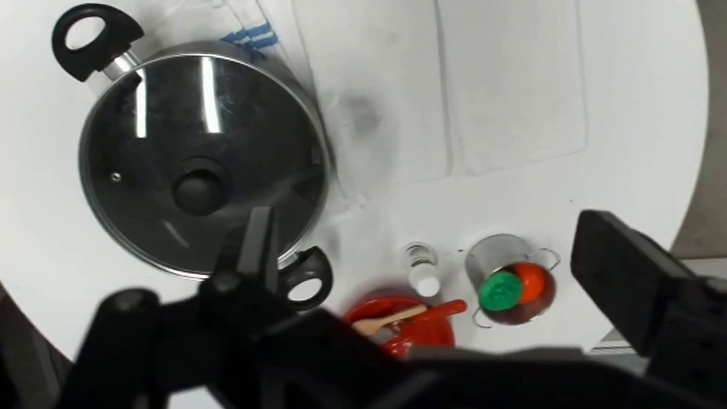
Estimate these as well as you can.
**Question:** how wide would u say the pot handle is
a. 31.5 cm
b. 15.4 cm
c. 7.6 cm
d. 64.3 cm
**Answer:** c. 7.6 cm

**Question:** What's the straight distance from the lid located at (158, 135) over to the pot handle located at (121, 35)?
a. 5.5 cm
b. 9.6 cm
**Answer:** b. 9.6 cm

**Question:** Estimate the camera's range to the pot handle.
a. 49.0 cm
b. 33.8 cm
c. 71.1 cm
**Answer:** a. 49.0 cm

